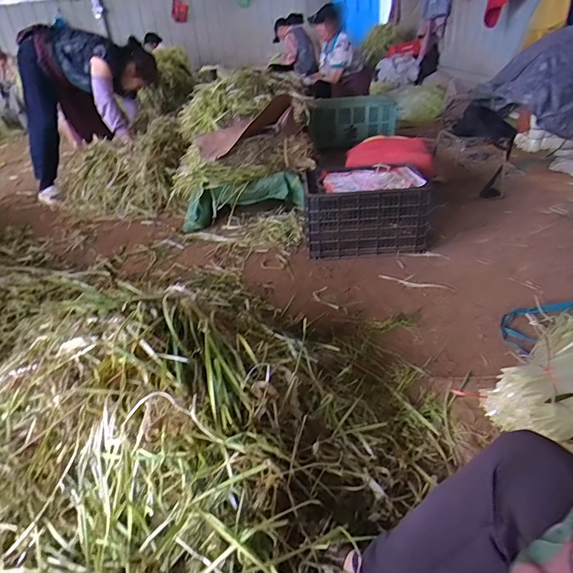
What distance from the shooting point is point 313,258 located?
5.509ft

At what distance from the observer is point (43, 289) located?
1556mm

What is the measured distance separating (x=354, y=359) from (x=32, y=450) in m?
0.787

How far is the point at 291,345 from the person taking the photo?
1001 millimetres

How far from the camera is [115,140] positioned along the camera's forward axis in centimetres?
229.2

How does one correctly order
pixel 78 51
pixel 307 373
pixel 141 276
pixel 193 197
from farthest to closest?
pixel 78 51, pixel 193 197, pixel 141 276, pixel 307 373

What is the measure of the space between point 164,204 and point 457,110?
71.41 inches

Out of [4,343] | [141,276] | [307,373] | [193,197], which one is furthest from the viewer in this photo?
[193,197]

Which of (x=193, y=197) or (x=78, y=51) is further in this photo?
(x=78, y=51)

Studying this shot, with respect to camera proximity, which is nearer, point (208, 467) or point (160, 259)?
point (208, 467)

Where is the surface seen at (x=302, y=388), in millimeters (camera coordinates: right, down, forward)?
(36, 232, 954)

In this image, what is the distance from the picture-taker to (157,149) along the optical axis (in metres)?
2.140

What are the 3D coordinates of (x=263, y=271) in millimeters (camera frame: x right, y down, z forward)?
(-86, -59, 1613)

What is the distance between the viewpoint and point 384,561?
0.592 m

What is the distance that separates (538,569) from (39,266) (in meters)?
1.856

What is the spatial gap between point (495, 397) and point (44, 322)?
1.060m

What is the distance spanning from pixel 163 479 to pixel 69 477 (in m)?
0.193

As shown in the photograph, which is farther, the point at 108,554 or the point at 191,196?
the point at 191,196

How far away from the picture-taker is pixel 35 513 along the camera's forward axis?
0.794 metres

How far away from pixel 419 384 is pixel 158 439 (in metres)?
0.666

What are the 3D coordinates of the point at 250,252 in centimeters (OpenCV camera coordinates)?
(-14.9, -14.2, 174.8)

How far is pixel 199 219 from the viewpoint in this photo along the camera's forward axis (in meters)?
1.925

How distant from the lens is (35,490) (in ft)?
2.645
